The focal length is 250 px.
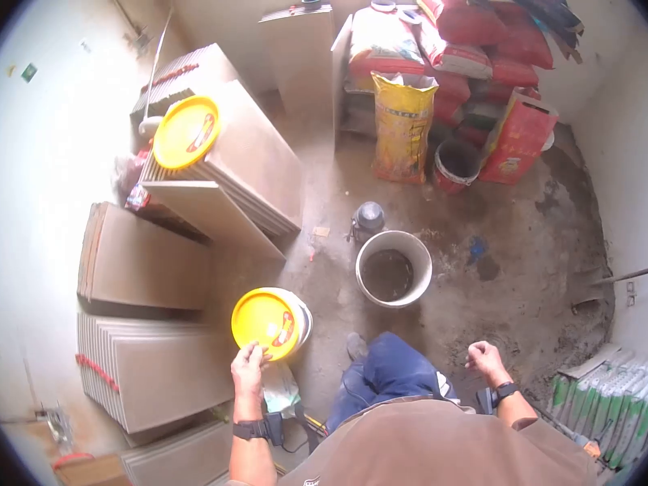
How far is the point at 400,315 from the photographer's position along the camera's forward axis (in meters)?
1.17

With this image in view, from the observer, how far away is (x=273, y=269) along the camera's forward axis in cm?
130.7

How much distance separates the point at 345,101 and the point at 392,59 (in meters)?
0.42

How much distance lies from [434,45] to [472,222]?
94.7cm

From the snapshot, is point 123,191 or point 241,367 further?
point 123,191

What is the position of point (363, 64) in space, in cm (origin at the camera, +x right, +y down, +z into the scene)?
(17.0, -78.8, 88.5)

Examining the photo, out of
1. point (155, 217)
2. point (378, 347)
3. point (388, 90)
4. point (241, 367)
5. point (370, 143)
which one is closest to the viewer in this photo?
point (241, 367)

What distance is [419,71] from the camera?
83.4cm

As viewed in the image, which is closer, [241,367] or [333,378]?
[241,367]

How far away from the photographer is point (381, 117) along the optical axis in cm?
97.8

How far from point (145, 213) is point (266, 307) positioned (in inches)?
27.00

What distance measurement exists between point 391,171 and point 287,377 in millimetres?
1156

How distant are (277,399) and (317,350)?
1.148 ft

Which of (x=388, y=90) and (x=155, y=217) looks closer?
(x=388, y=90)

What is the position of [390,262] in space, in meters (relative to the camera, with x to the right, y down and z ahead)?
(0.347, 0.101, 1.268)

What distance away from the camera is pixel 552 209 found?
40.06 inches

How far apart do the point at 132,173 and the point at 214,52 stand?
68.8 centimetres

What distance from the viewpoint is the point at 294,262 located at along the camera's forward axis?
133.0 centimetres

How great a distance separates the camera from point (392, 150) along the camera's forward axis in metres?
1.09

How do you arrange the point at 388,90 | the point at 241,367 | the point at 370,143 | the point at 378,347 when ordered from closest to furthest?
1. the point at 241,367
2. the point at 378,347
3. the point at 388,90
4. the point at 370,143

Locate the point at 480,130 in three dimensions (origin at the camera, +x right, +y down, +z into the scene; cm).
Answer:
(81.0, -58.2, 101.0)

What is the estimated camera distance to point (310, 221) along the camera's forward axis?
137.9 centimetres

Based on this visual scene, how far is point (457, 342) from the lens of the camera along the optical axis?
109.3 cm
